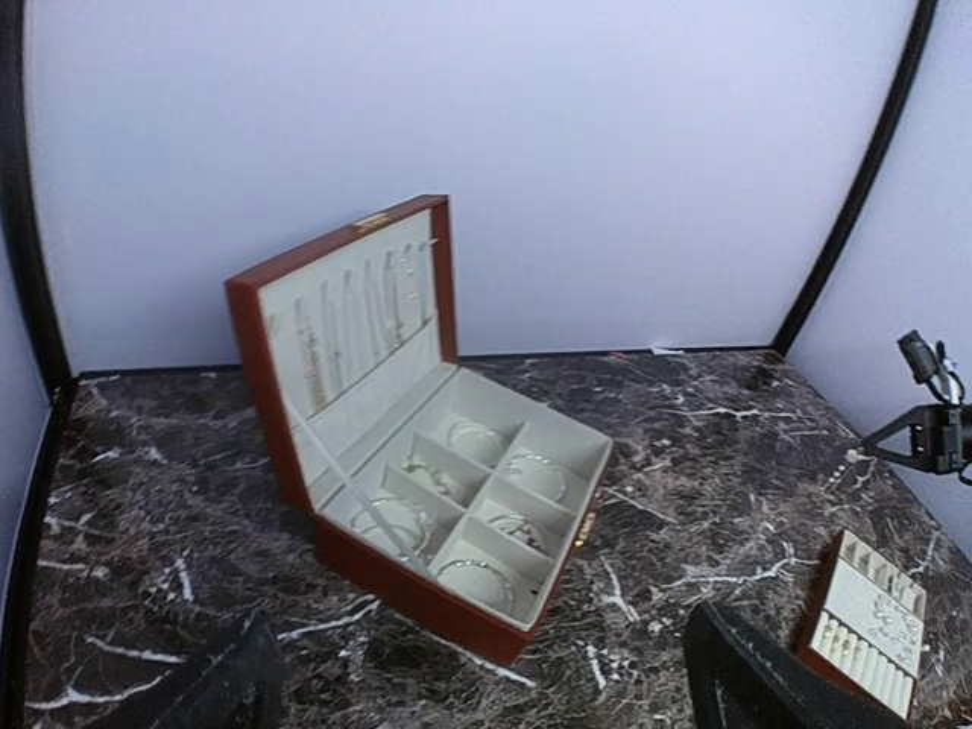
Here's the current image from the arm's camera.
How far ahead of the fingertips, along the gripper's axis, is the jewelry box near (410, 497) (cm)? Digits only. 28.3
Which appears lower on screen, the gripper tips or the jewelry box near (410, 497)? the gripper tips
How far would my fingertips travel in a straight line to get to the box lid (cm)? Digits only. 30.3
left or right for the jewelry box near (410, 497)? left
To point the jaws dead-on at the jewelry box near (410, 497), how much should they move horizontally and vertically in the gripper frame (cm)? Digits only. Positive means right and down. (-5.7, 18.7)
